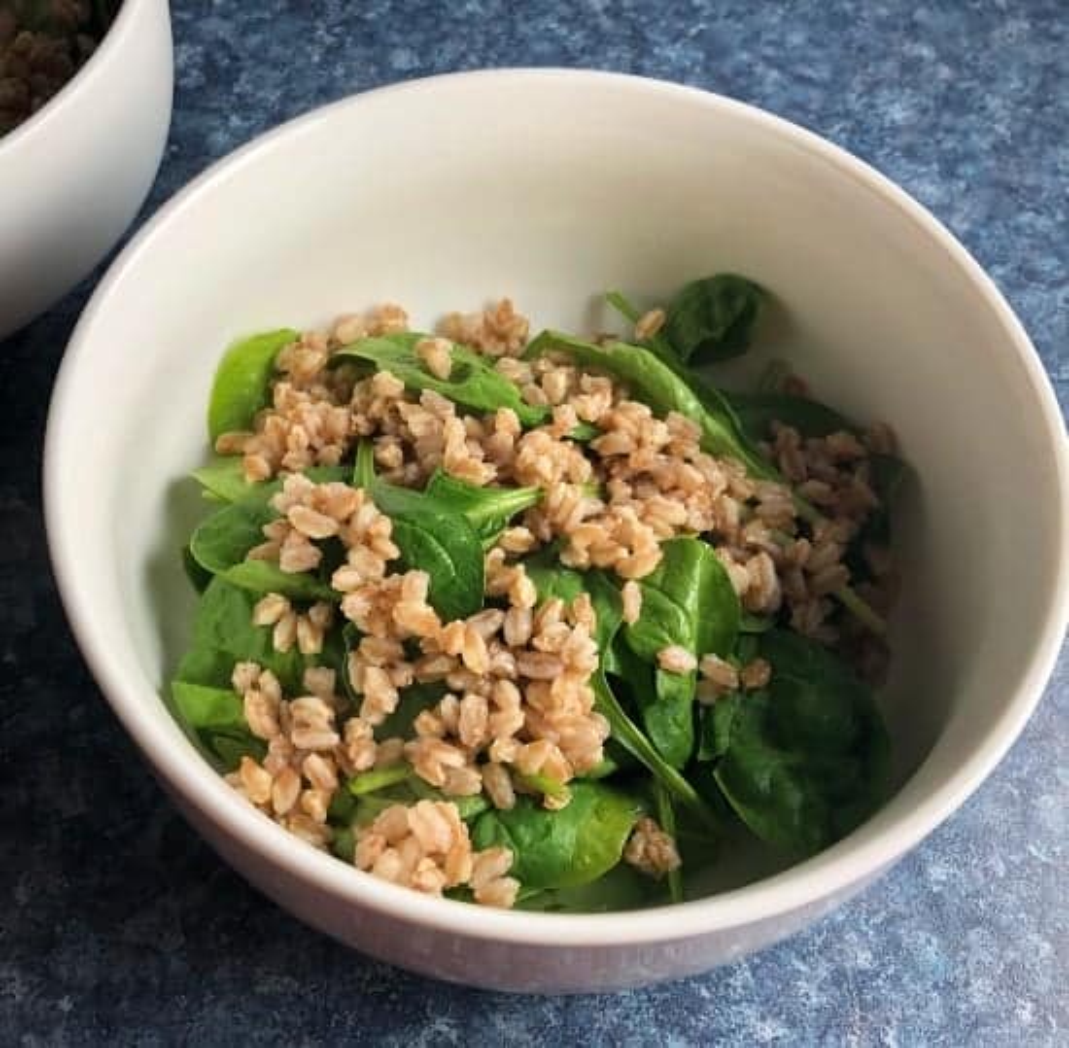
Along the camera's viewing axis, the green spinach leaf at (x=801, y=749) is 15.2 inches out.
The width of the spinach stem at (x=650, y=755) is 0.1 inches.
Judging by eye, the spinach stem at (x=650, y=755) is 15.1 inches from the camera.
The physical width of the green spinach leaf at (x=801, y=749) comes out to 1.1 inches.
